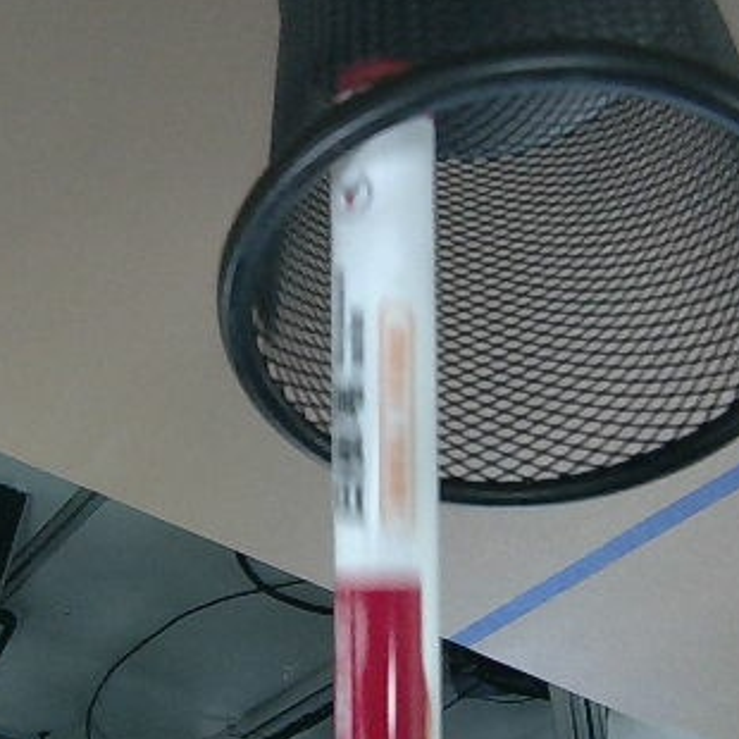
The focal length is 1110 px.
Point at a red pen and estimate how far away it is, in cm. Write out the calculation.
Location: (380, 549)
Edges: (336, 546), (438, 545)
Size in pixels = sqrt((438 - 336)^2 + (546 - 545)^2) = 102 px
Physical size: about 1.2 cm
Distance from the camera = focal length * physical size / size in pixels = 1110 * 1.2 / 102 = 13.1 cm
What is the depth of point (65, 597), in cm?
187.0
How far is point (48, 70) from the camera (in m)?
0.26
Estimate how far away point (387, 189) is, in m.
0.14
